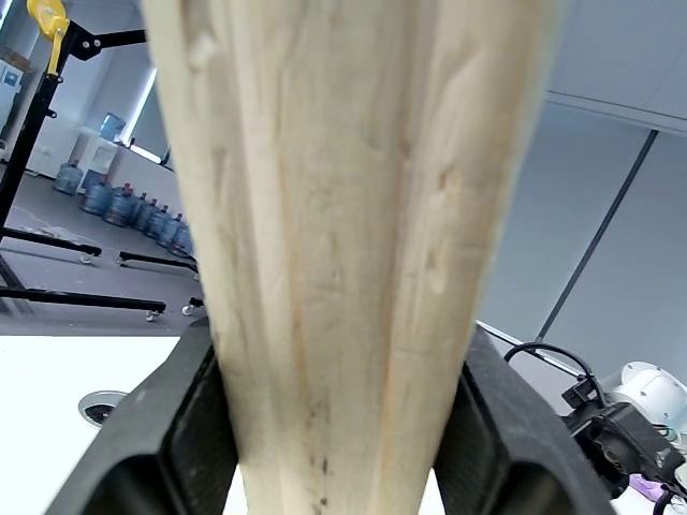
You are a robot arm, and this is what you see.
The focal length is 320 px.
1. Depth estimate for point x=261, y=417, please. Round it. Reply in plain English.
Depth: 6 centimetres.
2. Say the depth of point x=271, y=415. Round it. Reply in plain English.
Estimated at 6 centimetres.
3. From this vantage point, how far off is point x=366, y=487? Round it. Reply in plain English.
Looks like 7 centimetres.
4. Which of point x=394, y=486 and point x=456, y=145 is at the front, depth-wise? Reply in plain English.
The nearer one is point x=456, y=145.
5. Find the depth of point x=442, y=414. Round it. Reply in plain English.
Roughly 6 centimetres.
